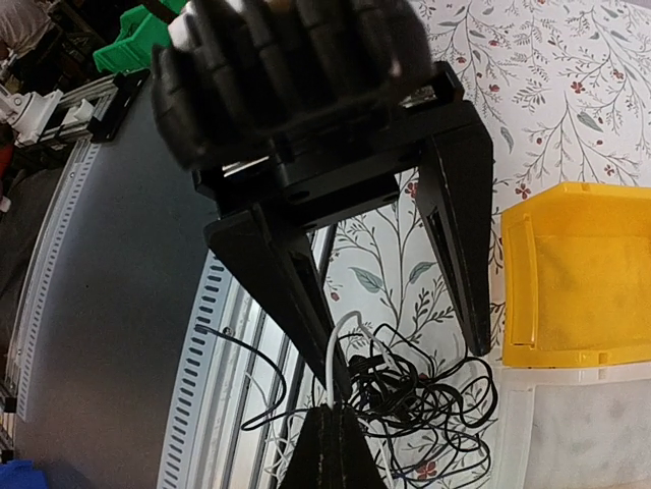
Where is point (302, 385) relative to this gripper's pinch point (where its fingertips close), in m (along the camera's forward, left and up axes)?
(0.191, 0.022, -0.072)

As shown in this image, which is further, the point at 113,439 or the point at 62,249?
the point at 62,249

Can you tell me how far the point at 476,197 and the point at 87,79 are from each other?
3.26 metres

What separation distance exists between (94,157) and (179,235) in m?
0.31

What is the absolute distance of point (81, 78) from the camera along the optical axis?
2.23 meters

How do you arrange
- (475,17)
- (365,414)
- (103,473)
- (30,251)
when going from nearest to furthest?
(365,414) < (103,473) < (475,17) < (30,251)

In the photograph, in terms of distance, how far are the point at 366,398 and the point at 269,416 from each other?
9.4cm

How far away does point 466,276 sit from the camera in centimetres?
10.8

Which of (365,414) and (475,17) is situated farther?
(475,17)

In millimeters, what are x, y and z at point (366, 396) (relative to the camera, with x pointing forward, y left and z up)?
(253, -31, -121)

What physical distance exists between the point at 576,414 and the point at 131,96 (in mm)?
749

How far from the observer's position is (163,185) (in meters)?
0.41

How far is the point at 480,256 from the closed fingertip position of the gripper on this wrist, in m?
0.07

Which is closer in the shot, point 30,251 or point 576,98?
point 576,98

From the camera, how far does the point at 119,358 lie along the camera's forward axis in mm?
350

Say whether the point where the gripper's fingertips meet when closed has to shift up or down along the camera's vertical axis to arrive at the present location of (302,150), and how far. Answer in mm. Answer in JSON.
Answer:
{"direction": "up", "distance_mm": 81}

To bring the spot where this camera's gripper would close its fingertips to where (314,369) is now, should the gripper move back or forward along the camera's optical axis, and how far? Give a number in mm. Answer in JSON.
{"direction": "forward", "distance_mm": 26}

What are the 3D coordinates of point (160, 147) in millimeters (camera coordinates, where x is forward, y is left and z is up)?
(447, 239, 136)

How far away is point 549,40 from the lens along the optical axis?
32.3cm

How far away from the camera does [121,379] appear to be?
1.114 ft

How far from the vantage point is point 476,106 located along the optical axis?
1.057ft

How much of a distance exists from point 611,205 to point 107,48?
78.2cm

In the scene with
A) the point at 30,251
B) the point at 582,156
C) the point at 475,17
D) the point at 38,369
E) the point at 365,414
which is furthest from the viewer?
the point at 30,251

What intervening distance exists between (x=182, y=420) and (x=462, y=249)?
32.6cm

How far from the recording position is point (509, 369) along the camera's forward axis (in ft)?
0.69

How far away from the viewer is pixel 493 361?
24.4 centimetres

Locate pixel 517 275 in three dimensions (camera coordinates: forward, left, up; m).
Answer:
(0.227, -0.139, -0.024)
